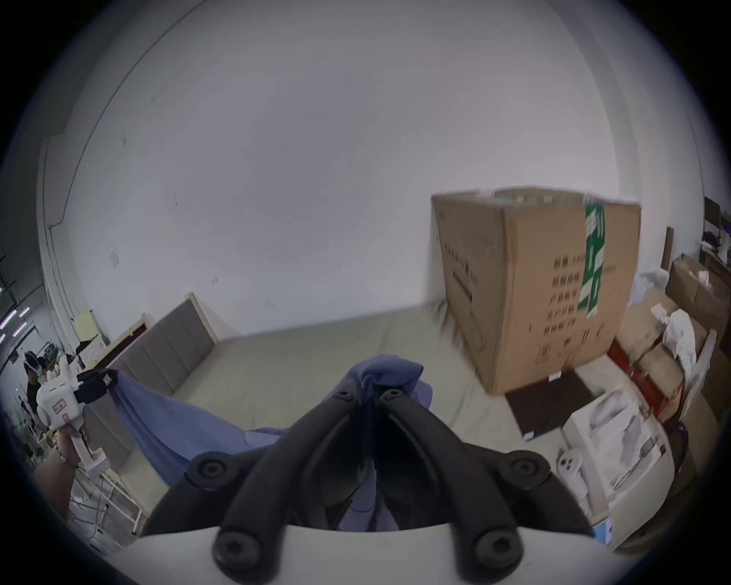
- how far away is the spot at pixel (230, 285) from the camera in this shot
(Unit: cm)
= 110.5
- Looking at this photo, what's the depth of the spot at pixel (444, 268) in cm?
= 94.7
- Please compare the spot at pixel (461, 296) and the spot at pixel (318, 318) and say which is nearer to the camera.
= spot at pixel (461, 296)
